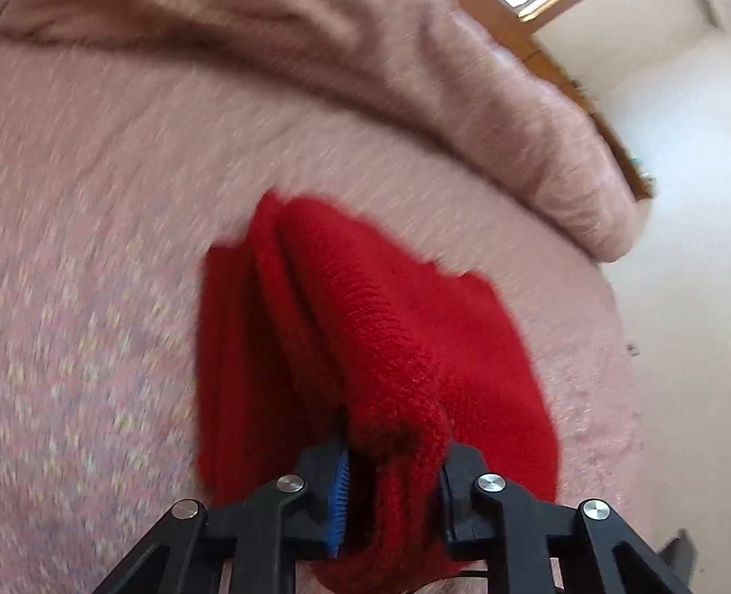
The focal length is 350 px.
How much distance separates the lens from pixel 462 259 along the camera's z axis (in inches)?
14.97

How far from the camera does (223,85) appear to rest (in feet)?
0.924

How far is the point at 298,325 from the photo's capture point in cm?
13.8

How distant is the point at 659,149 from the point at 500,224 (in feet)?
6.759

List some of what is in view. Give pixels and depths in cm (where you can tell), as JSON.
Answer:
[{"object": "pink flowered bed sheet", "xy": [80, 316]}, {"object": "red knitted garment", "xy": [381, 344], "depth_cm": 11.3}]

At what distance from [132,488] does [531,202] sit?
2.125 feet

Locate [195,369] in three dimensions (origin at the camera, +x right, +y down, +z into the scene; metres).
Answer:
(-0.098, 0.039, 0.179)

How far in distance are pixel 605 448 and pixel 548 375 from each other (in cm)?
20.6

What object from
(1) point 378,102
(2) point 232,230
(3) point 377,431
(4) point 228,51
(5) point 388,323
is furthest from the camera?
(1) point 378,102

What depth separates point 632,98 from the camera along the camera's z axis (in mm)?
1652

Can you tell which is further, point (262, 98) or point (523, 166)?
point (523, 166)

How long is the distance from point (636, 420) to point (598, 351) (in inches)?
9.26

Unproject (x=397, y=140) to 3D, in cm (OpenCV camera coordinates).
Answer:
(3.7, -19.6, 40.4)

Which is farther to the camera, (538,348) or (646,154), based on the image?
(646,154)

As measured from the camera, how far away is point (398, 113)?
39.4 centimetres

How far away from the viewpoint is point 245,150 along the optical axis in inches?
10.59

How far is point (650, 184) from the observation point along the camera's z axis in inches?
56.58

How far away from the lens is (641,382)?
1.299 m
